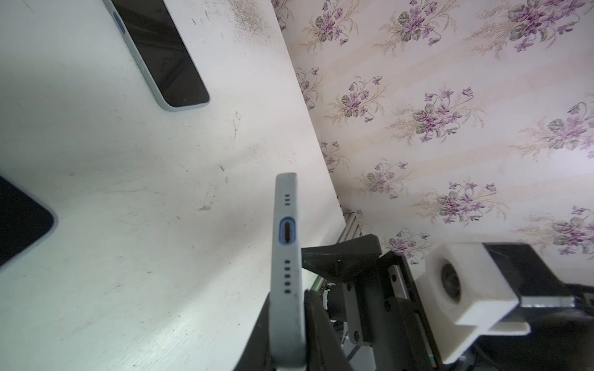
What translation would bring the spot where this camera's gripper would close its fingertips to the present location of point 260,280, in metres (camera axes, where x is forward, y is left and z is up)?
(0.230, 0.050, -0.091)

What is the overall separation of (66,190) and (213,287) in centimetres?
17.2

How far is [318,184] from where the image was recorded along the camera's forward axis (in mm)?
548

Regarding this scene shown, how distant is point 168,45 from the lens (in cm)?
27.1

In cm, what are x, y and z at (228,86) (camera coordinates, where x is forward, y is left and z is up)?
(35.7, 11.0, 15.4)

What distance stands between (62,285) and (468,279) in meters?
0.28

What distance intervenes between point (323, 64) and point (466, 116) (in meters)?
0.39

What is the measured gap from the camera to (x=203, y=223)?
0.883 ft

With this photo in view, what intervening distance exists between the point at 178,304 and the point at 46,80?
0.23 m

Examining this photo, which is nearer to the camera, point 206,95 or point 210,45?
point 206,95

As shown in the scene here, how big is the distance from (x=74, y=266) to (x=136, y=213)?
5.8 cm

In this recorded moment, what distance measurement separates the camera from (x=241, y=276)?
0.982 feet

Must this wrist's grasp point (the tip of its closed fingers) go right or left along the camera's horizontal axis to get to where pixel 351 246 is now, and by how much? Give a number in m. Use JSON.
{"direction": "right", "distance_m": 0.053}

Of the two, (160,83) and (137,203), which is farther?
(160,83)

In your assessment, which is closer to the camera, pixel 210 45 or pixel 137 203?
pixel 137 203

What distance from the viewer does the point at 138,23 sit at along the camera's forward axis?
245 mm

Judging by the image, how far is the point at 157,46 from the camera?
0.26m

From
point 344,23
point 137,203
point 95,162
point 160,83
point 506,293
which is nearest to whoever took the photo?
point 506,293

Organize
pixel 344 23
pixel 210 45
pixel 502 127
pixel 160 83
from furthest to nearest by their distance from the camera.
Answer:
pixel 344 23, pixel 502 127, pixel 210 45, pixel 160 83

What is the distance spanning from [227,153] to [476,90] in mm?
573

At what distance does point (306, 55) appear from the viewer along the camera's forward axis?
631 millimetres

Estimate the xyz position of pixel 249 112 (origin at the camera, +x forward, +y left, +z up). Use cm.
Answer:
(38.7, 8.1, 12.3)

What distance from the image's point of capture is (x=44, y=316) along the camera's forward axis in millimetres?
154

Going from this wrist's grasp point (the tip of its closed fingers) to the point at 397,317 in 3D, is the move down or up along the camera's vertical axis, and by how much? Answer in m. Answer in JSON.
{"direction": "down", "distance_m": 0.042}

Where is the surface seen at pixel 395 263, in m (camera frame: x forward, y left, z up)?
(0.188, -0.093, -0.068)

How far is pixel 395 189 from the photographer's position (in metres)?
0.63

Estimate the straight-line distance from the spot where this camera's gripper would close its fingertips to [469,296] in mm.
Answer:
84
